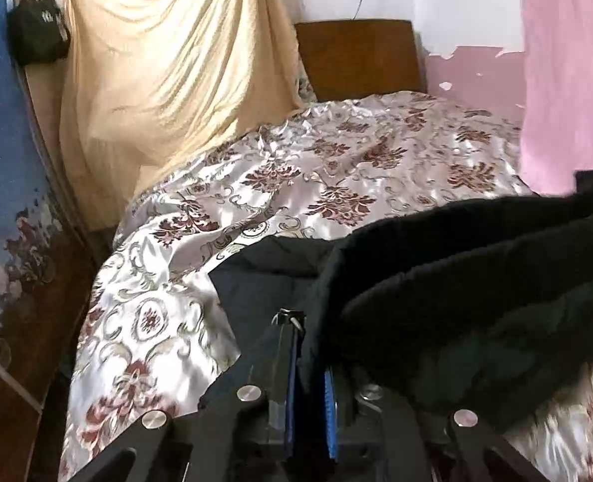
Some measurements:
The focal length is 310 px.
- dist the floral bedspread located at column 312, row 187 to the wooden headboard located at column 358, row 55: 123.8 cm
- the wooden headboard located at column 358, row 55 camera depth: 150.6 cm
- the floral bedspread located at column 312, row 187 camera range: 75.5 cm
